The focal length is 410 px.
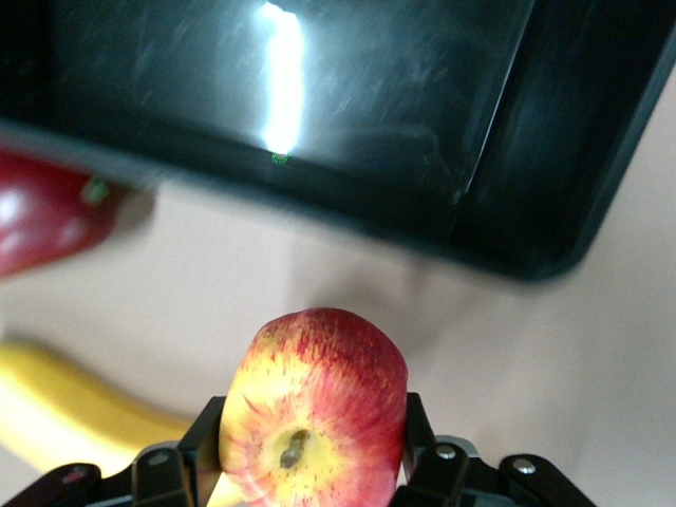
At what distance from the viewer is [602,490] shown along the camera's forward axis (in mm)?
234

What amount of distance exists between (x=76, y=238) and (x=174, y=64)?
9.2cm

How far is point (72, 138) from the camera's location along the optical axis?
4.75 inches

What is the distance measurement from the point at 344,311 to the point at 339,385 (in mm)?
37

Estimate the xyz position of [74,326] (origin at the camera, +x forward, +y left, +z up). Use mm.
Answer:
(235, 155, -40)

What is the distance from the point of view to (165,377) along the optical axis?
23.9 centimetres

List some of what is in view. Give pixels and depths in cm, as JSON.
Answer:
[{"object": "apple", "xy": [313, 407], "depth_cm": 11.9}]

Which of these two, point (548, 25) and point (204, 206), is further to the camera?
point (204, 206)

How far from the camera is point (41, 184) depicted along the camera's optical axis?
0.16m

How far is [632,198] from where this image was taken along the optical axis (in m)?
0.19

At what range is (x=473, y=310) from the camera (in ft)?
0.69

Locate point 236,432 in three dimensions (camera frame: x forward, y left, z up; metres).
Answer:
(0.125, 0.032, -0.053)

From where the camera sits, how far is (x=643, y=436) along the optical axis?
22.2 centimetres

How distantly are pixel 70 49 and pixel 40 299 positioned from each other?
5.36 inches

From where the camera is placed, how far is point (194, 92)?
0.636ft

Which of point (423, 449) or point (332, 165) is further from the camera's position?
point (332, 165)

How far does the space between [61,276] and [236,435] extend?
0.548ft

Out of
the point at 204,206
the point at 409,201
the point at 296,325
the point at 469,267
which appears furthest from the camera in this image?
the point at 204,206
